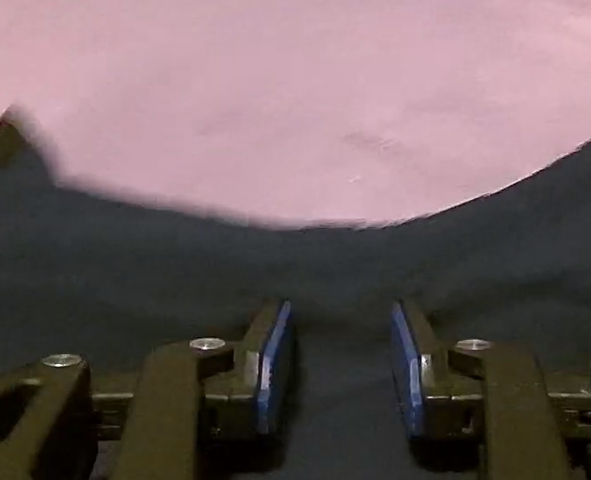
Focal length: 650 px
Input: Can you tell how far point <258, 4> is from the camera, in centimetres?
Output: 35.2 centimetres.
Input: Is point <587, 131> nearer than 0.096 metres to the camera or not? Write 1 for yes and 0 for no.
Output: 0
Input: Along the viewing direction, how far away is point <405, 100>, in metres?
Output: 0.259 metres.
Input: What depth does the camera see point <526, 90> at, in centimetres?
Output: 25.1 centimetres.
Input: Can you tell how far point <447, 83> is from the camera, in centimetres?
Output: 26.3 centimetres.
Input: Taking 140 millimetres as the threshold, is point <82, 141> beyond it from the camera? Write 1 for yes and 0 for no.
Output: 1
